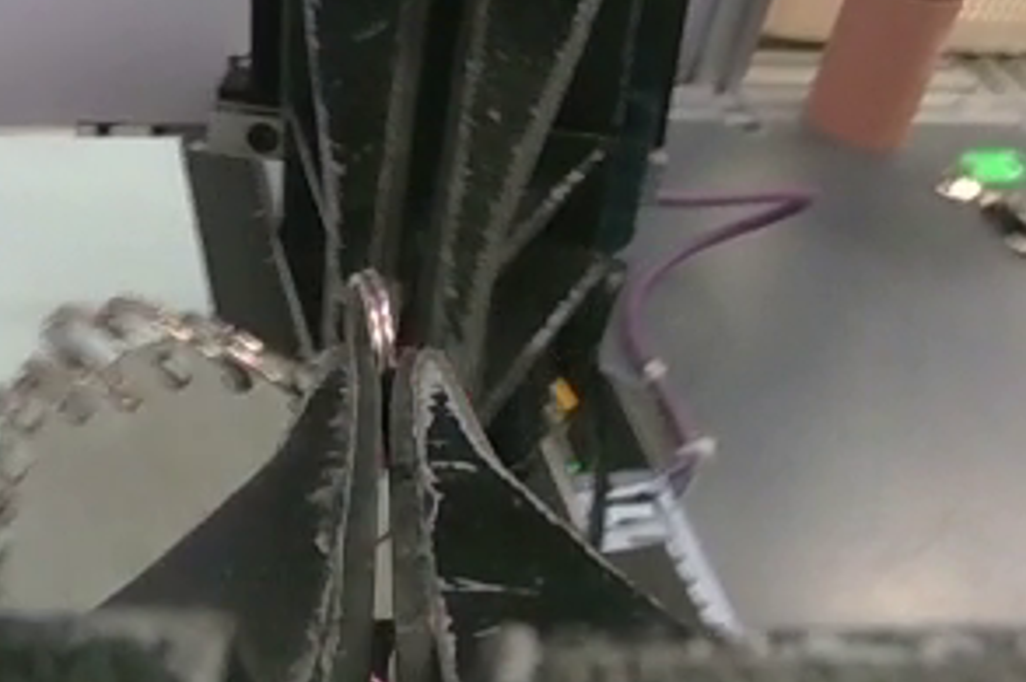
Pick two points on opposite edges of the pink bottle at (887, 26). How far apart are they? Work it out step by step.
Actual size ≈ 6.1 cm
Endpoints: (841, 7), (941, 49)
Apparent size = √((941 − 841)² + (49 − 7)²) = 108 px
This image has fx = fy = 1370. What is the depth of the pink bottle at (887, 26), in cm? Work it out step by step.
Distance from the camera = focal length × actual size ÷ apparent size = 1370 × 6.1 ÷ 108 = 77.4 cm
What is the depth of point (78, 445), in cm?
53.0
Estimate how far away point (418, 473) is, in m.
0.103
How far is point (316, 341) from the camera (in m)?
0.224
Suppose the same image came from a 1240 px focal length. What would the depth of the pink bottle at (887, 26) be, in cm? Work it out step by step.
Distance from the camera = focal length × actual size ÷ apparent size = 1240 × 6.1 ÷ 108 = 70.0 cm
